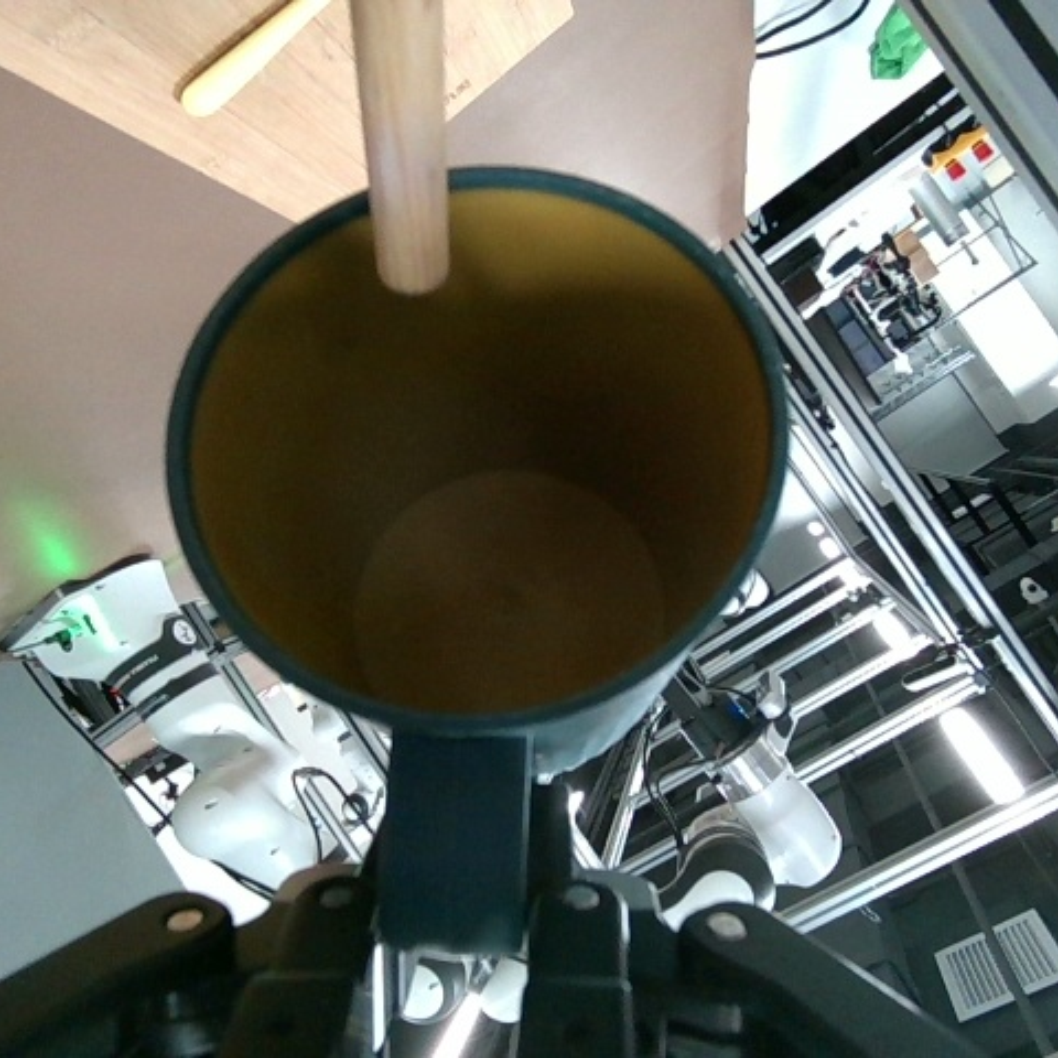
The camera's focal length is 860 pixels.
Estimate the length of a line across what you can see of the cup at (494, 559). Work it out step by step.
True span ≈ 7.8 cm
Edge pixels: (183, 370), (673, 668)
Span in the image = √((673 - 183)² + (668 - 370)²) = 574 px
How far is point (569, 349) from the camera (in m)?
0.15
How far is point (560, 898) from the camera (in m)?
0.12
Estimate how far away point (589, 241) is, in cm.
12.9
